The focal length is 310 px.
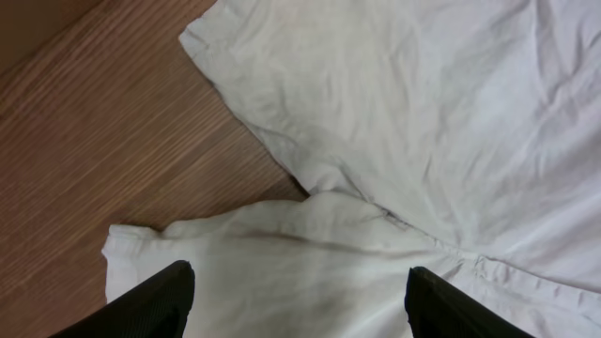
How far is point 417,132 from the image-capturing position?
0.282 meters

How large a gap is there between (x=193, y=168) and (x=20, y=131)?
6.53 inches

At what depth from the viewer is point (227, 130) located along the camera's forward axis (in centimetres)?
28.1

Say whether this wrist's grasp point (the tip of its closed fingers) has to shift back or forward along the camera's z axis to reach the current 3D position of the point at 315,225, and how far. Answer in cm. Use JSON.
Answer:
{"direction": "forward", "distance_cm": 18.5}

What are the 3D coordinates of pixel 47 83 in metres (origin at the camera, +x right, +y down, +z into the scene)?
(-0.237, -0.081, 0.281)

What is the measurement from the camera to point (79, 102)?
0.922 feet

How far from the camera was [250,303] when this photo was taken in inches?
10.99

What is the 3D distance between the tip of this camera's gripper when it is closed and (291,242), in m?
0.188

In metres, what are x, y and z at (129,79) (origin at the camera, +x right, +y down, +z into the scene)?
(-0.161, -0.085, 0.281)

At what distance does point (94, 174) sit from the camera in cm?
28.0

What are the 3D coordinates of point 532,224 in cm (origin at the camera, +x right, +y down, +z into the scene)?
(21.5, 5.1, 28.1)

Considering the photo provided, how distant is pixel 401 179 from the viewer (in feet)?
0.922

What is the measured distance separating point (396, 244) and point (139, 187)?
0.243 metres

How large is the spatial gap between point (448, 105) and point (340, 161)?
0.373ft

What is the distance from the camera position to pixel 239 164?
28.1cm

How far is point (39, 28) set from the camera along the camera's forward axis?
264mm

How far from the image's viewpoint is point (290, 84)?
0.282 metres

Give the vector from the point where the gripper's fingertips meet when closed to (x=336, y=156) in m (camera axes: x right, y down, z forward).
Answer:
(0.033, -0.047, 0.186)

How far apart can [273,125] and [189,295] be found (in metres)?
0.203

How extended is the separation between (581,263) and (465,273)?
10.9 centimetres

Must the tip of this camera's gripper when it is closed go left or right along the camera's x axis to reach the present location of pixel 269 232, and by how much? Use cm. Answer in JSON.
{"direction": "left", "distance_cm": 2.9}

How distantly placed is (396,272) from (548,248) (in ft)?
0.473
